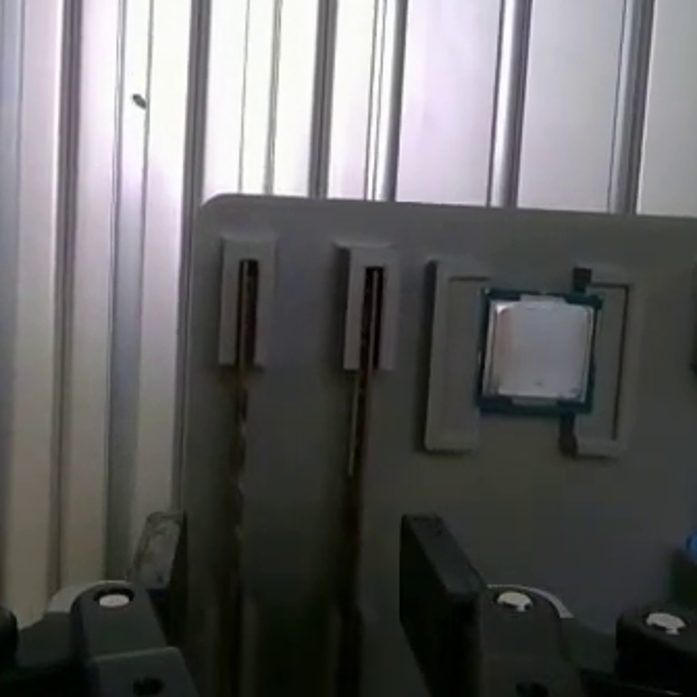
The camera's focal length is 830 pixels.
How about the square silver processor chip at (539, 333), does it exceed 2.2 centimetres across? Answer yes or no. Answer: Yes.
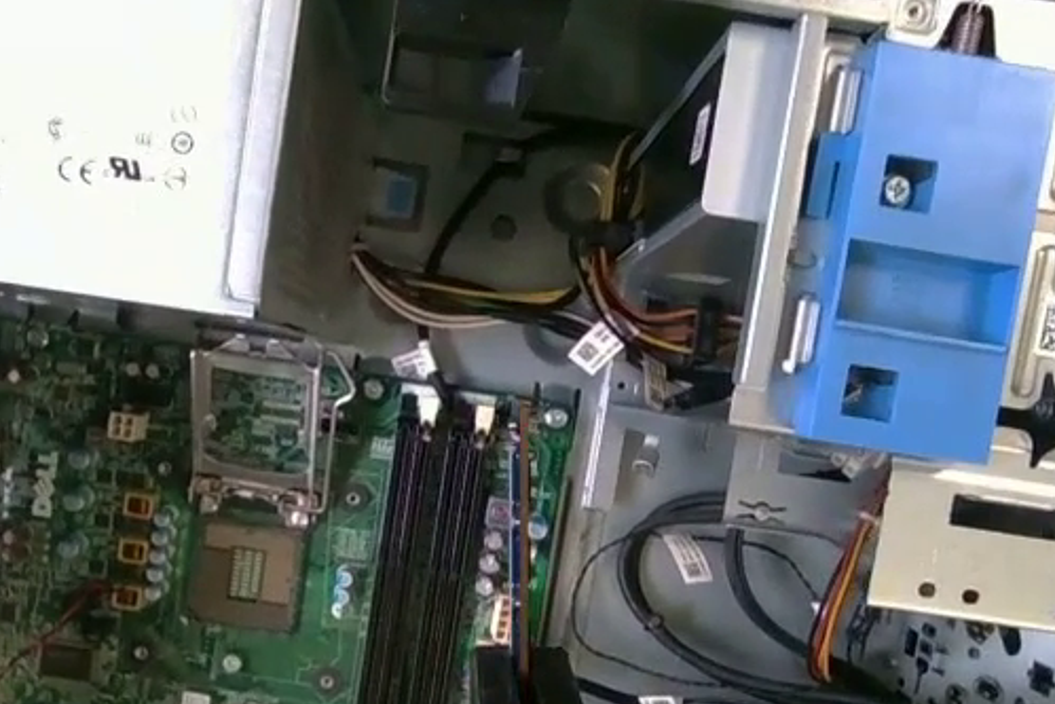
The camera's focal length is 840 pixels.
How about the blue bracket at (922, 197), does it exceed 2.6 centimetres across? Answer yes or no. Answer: Yes.
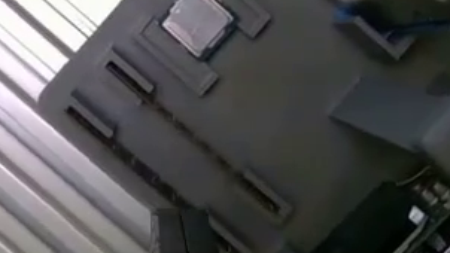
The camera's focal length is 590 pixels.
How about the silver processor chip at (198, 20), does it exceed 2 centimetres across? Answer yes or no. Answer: Yes.
